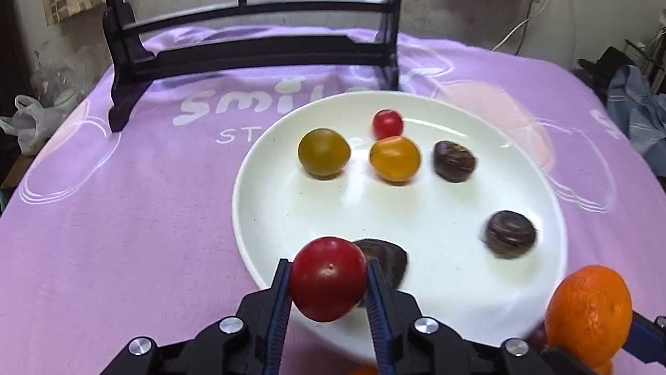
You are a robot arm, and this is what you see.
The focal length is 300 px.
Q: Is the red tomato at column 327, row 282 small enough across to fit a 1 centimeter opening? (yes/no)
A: No.
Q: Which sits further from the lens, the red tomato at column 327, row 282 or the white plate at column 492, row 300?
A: white plate
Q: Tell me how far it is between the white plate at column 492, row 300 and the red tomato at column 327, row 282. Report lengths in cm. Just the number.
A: 14.3
